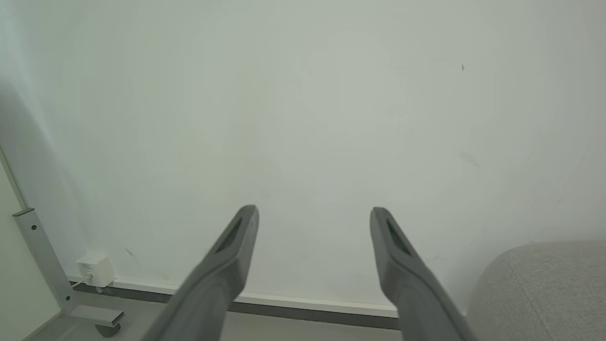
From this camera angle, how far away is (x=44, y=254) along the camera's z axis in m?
0.736

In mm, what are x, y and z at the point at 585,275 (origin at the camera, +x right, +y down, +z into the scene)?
(346, 127, 309)

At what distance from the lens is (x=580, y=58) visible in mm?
426

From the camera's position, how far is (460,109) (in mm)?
500

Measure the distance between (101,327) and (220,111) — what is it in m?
0.688

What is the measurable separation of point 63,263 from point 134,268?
329 mm

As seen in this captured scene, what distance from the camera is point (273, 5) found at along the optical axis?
54.5cm

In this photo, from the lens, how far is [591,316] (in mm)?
260

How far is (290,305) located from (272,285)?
72 millimetres

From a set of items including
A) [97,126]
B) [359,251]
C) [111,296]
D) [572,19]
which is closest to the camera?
[572,19]

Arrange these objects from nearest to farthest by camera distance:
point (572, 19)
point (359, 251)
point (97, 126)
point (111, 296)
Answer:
point (572, 19), point (359, 251), point (97, 126), point (111, 296)

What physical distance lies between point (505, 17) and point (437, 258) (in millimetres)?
459

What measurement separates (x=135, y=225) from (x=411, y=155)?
2.491 feet

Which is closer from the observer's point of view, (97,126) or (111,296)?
(97,126)

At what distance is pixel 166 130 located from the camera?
691mm

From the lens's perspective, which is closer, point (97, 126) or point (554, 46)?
point (554, 46)

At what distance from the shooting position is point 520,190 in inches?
19.92

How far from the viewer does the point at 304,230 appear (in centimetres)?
66.6

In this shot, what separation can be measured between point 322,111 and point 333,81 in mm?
59

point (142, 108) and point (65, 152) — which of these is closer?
point (142, 108)

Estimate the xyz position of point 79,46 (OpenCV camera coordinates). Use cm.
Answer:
(-51.9, -28.7, 69.4)

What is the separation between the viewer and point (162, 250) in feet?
2.679

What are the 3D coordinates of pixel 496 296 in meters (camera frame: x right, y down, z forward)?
(0.276, 0.179, 0.373)
